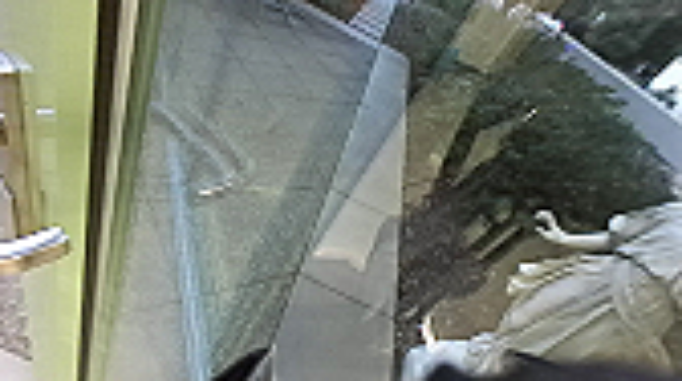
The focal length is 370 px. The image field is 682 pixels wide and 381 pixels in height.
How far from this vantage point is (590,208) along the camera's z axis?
191mm

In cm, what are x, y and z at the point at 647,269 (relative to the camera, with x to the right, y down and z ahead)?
(14.5, 3.7, 17.2)

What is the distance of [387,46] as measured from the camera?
25.3 centimetres

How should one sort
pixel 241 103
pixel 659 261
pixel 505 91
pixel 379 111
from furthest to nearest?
pixel 241 103, pixel 379 111, pixel 505 91, pixel 659 261

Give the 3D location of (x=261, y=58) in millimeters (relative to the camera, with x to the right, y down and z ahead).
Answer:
(-64, -109, 302)

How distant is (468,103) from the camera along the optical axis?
228mm

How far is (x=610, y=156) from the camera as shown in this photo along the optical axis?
18.5 centimetres

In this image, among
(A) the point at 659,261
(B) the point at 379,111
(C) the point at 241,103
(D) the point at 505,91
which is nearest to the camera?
(A) the point at 659,261

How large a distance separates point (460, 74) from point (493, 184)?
70 millimetres

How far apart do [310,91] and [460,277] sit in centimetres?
18.5

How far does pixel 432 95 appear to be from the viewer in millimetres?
242

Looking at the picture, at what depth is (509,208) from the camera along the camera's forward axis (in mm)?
215

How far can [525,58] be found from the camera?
20.0 centimetres

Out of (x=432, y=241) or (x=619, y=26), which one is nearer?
(x=619, y=26)

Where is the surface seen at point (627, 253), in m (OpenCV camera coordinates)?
(0.140, 0.031, 0.178)

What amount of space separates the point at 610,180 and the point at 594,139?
0.073ft

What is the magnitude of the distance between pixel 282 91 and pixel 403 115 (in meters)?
0.113

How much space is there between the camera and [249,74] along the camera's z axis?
316mm

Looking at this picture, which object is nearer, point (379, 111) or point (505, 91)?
point (505, 91)

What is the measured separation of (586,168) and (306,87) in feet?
0.679

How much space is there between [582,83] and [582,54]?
0.046ft

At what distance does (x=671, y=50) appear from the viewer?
6.38 inches

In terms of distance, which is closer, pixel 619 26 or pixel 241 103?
pixel 619 26
